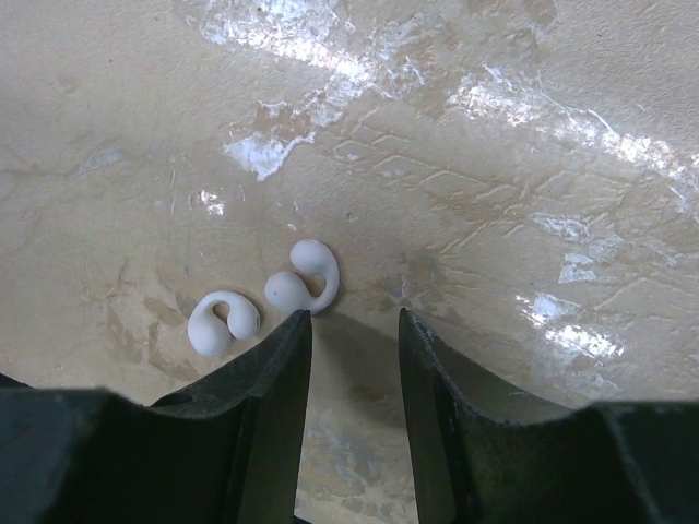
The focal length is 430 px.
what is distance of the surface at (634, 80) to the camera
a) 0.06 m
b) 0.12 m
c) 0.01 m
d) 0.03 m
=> b) 0.12 m
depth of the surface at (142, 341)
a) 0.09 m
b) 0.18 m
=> b) 0.18 m
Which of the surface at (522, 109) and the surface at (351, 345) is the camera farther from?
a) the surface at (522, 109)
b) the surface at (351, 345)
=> b) the surface at (351, 345)
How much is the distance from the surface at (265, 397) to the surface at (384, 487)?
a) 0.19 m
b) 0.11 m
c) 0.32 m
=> b) 0.11 m
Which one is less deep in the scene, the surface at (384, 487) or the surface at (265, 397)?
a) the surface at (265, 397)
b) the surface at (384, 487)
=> a) the surface at (265, 397)
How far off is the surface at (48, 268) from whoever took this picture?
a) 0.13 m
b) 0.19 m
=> b) 0.19 m
